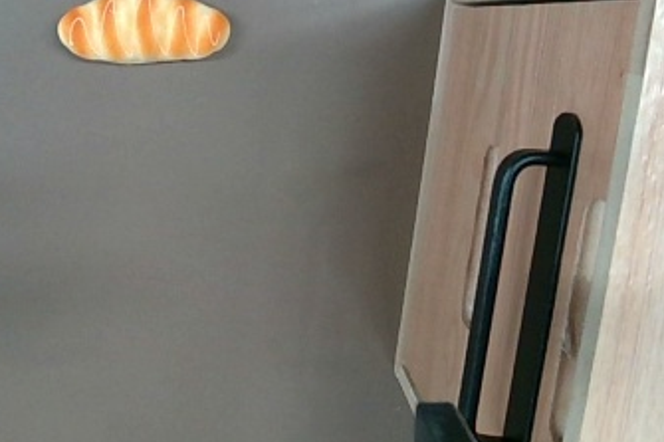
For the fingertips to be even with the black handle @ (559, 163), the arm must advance 22 centimetres.
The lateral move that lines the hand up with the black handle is 17 centimetres to the right.
